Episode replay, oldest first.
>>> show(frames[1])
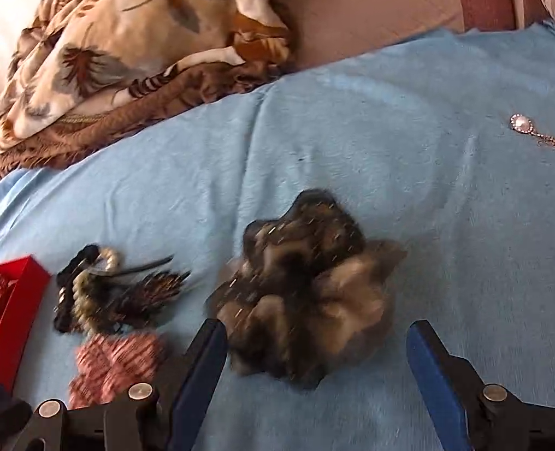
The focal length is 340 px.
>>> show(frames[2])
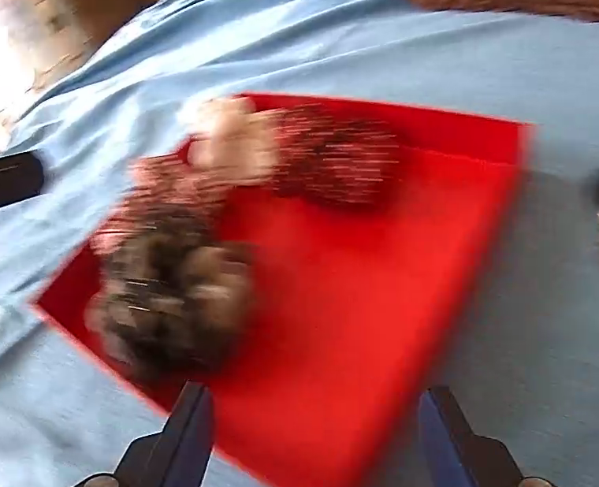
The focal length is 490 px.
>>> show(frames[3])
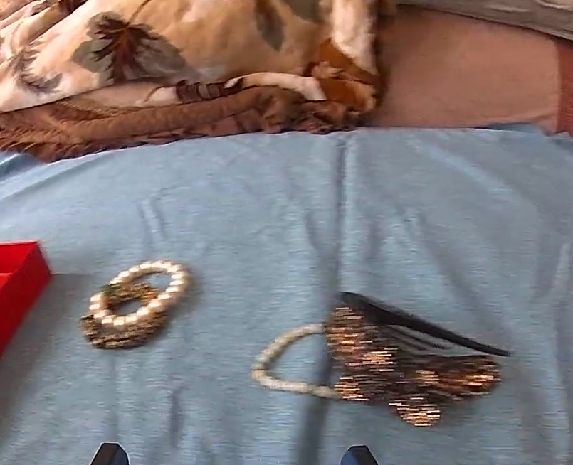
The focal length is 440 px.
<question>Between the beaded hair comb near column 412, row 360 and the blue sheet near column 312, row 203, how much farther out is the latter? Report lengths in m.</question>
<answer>0.182 m</answer>
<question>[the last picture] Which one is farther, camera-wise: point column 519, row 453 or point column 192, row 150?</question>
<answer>point column 192, row 150</answer>
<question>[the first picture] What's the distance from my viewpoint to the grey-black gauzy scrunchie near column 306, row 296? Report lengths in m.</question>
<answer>0.145 m</answer>
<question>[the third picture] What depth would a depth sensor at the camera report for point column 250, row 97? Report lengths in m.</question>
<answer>0.513 m</answer>
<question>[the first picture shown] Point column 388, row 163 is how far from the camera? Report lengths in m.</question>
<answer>0.233 m</answer>
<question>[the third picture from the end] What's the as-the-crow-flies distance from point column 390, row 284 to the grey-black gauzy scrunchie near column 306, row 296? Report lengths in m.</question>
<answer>0.056 m</answer>
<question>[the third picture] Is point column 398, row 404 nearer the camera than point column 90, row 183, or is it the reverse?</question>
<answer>point column 398, row 404</answer>
